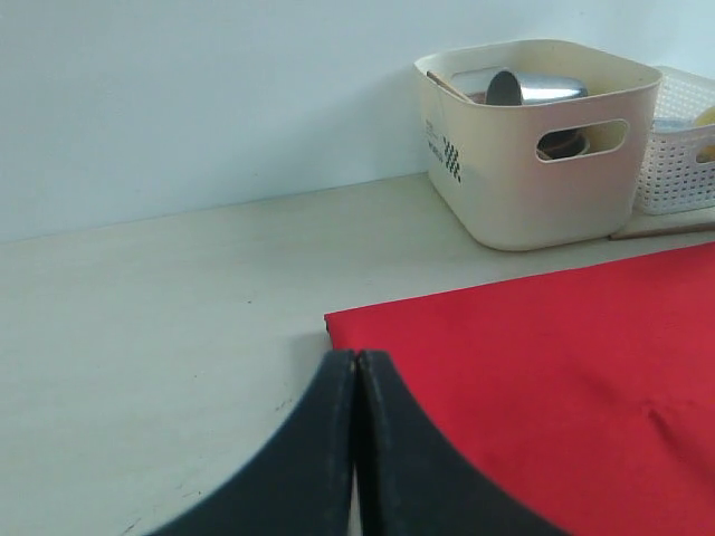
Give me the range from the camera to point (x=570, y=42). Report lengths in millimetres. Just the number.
615

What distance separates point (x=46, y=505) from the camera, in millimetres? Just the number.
333

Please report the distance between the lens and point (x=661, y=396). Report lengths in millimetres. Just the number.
344

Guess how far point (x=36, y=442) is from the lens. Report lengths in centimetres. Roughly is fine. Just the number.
38

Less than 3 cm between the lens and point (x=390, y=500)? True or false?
False.

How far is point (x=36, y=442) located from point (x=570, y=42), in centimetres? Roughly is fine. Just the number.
63

